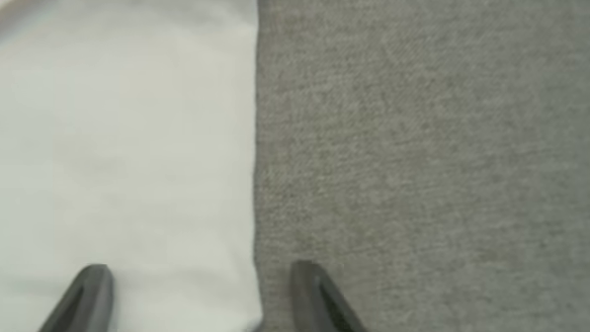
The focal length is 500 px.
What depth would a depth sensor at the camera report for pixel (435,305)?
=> The depth of pixel (435,305) is 9.5 cm.
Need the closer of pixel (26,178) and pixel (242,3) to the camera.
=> Depth-wise, of pixel (26,178) and pixel (242,3), the nearer is pixel (26,178).
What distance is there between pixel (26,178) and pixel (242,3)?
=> The segment joining pixel (26,178) and pixel (242,3) has a length of 6.6 cm.
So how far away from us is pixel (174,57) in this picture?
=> Seen from the camera, pixel (174,57) lies at a depth of 12.2 cm.
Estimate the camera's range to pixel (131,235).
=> Pixel (131,235) appears at a camera distance of 10.0 cm.
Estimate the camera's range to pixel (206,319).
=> Pixel (206,319) is at a depth of 9.0 cm.
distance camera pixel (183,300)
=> Pixel (183,300) sits 9.2 cm from the camera.
